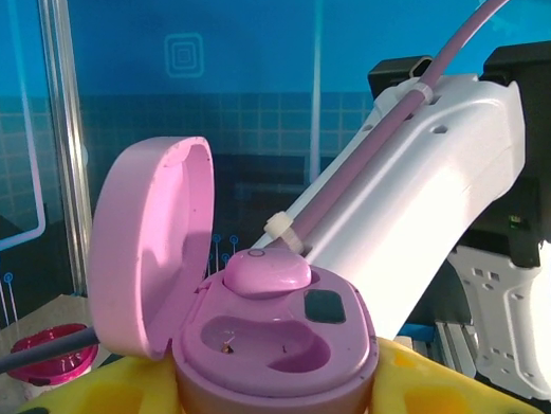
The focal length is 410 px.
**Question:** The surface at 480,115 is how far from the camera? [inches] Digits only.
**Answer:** 7

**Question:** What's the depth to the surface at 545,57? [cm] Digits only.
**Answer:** 17

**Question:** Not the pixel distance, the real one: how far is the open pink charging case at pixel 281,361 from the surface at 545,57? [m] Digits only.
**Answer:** 0.17

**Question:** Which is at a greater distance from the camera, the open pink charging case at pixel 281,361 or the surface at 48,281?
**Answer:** surface at 48,281

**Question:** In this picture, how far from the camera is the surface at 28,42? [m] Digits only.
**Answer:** 0.75

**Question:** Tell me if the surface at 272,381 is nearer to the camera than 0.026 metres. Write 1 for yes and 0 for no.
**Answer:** 0

